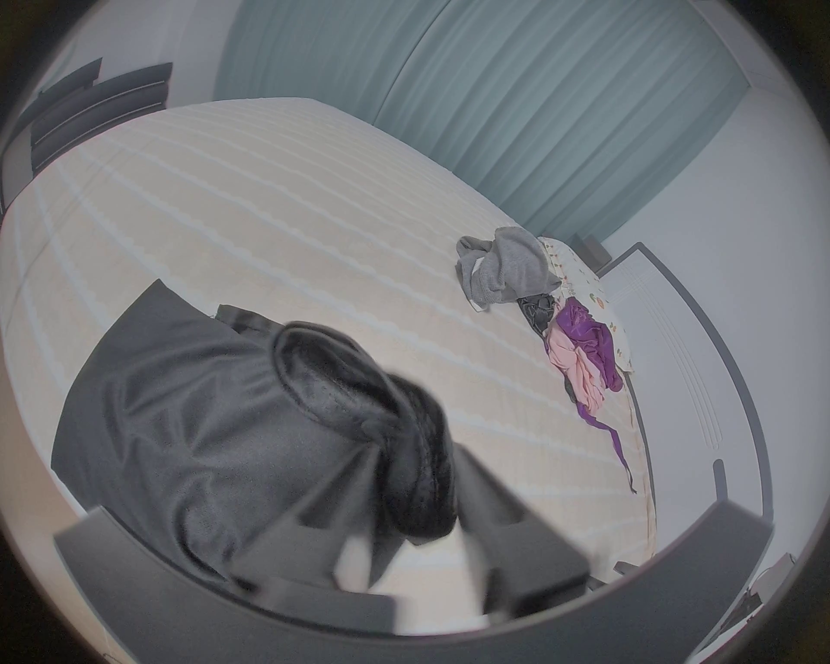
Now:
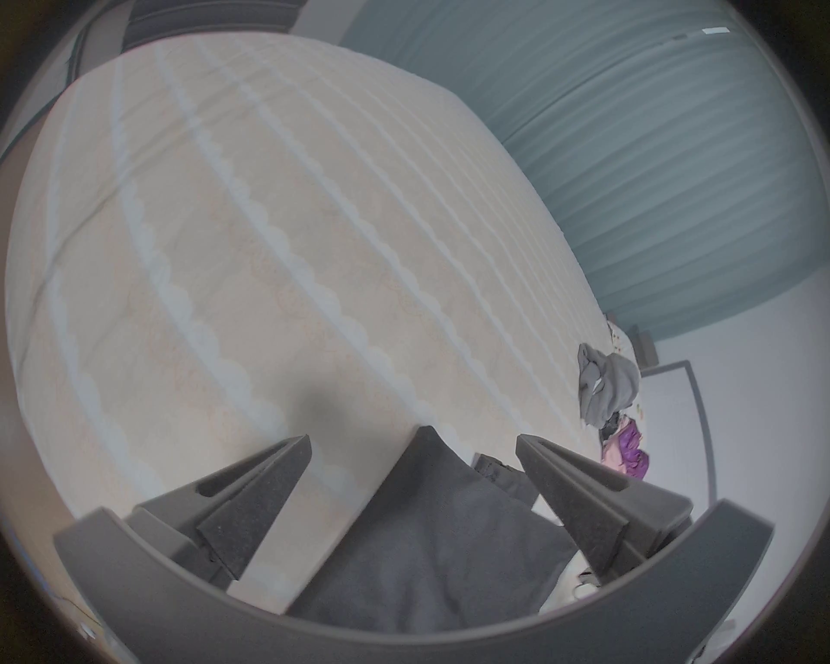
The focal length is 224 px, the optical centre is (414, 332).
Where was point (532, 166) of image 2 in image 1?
[409, 130]
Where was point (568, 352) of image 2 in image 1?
[431, 245]
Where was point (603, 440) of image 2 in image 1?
[541, 330]
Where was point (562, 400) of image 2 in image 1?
[413, 280]
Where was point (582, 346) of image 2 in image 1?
[462, 240]
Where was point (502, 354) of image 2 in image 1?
[279, 242]
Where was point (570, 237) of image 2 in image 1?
[471, 178]
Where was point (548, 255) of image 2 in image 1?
[405, 182]
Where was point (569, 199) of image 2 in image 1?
[454, 143]
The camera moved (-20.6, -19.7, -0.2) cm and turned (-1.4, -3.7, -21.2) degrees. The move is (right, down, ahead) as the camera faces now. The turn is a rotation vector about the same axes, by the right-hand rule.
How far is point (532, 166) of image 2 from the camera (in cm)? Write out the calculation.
Same point in image 1: (409, 130)
Lens distortion: too large to triangulate
Estimated depth ≈ 103.8 cm
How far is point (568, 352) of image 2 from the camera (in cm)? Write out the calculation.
Same point in image 1: (431, 245)
Lens distortion: too large to triangulate
Estimated depth ≈ 41.2 cm
